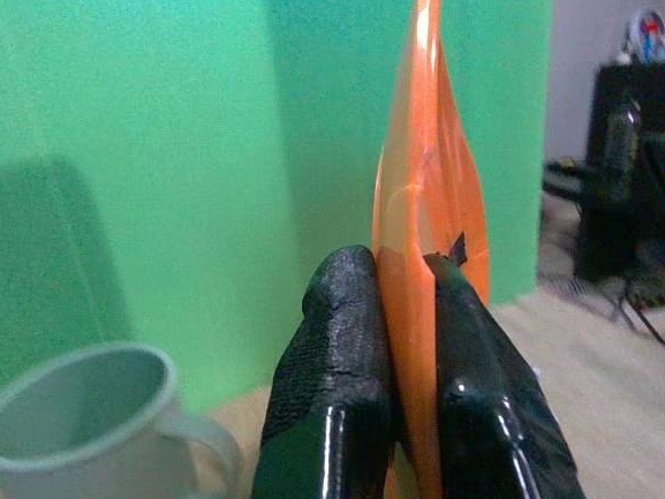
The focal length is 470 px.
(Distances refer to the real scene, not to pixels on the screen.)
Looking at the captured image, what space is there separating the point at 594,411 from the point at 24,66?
0.38 metres

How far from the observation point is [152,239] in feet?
0.90

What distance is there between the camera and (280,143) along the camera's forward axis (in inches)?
11.39

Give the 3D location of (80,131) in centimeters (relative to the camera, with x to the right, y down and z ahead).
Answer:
(-12.8, -6.0, 24.2)

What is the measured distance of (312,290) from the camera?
72 millimetres

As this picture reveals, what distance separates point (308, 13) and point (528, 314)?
0.31 meters

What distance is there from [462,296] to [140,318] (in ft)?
0.84

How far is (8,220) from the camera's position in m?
0.24

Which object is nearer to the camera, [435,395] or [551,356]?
[435,395]

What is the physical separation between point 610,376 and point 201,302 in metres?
0.29

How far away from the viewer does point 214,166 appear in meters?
0.28

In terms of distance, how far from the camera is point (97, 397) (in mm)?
243

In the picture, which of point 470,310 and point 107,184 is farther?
point 107,184

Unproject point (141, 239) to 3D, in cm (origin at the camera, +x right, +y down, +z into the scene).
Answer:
(-10.8, -0.6, 27.0)

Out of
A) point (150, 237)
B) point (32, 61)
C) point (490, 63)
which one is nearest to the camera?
point (32, 61)

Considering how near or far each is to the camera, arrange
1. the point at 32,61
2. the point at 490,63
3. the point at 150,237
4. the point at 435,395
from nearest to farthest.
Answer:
the point at 435,395 < the point at 32,61 < the point at 150,237 < the point at 490,63

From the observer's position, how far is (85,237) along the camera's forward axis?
0.26 m

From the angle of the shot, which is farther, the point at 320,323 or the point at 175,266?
the point at 175,266

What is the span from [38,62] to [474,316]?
24.7 cm

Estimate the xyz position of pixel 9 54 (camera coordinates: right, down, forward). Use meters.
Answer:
(-0.149, -0.090, 0.220)

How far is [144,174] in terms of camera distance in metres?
0.26

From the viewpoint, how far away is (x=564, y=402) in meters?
0.31
